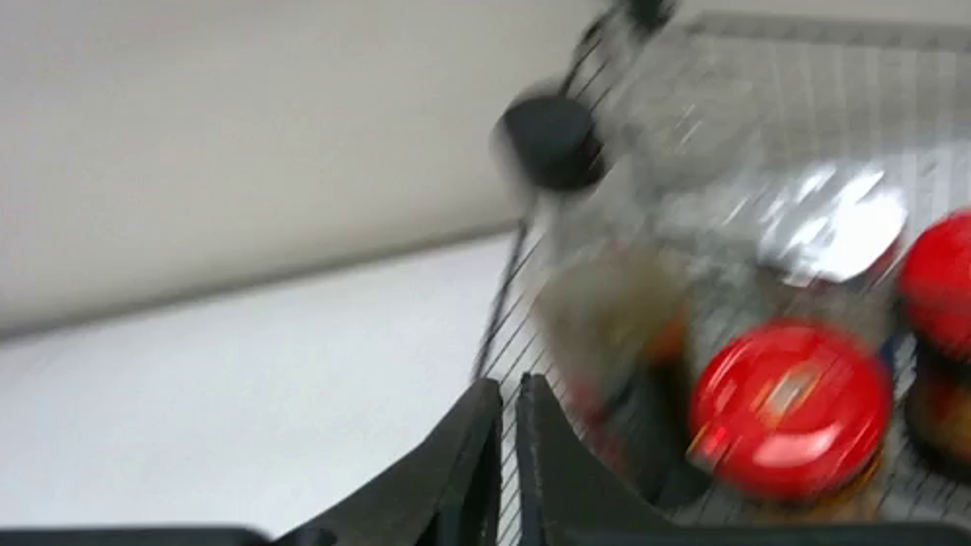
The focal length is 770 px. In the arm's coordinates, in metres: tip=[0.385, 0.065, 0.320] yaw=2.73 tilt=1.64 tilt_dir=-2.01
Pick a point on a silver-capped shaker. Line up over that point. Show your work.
Silver-capped shaker: at (827, 223)
Where the gripper would land: below the image
Gap right in the image ~ 0.086 m
Gap up in the image ~ 0.133 m
Image right, in the arm's axes = (cos(yaw), sin(yaw)) = (cos(2.73), sin(2.73)) = (-0.916, 0.400)
Image up, in the arm's axes = (-sin(yaw), cos(yaw)) = (-0.400, -0.916)
Move = gap right * image right + gap up * image up = 0.086 * (-0.916, 0.400) + 0.133 * (-0.400, -0.916) = (-0.132, -0.087) m
New position = tip + move = (0.385, 0.065) + (-0.132, -0.087) = (0.253, -0.022) m
Distance to move = sqrt((-0.132)**2 + (-0.087)**2) = 0.158 m
Lined up before the move (within 0.02 m)? 0.158 >= 0.02, so no
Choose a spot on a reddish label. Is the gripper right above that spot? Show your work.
Reddish label: at (585, 402)
Where the gripper would land: below the image
Gap right in the image ~ -0.017 m
Gap up in the image ~ 0.083 m
Image right, in the arm's axes = (cos(yaw), sin(yaw)) = (cos(2.73), sin(2.73)) = (-0.916, 0.400)
Image up, in the arm's axes = (-sin(yaw), cos(yaw)) = (-0.400, -0.916)
Move = gap right * image right + gap up * image up = -0.017 * (-0.916, 0.400) + 0.083 * (-0.400, -0.916) = (-0.018, -0.083) m
New position = tip + move = (0.385, 0.065) + (-0.018, -0.083) = (0.367, -0.018) m
Distance to move = sqrt((-0.018)**2 + (-0.083)**2) = 0.085 m
Lined up (within 0.02 m)? 0.085 >= 0.02, so no
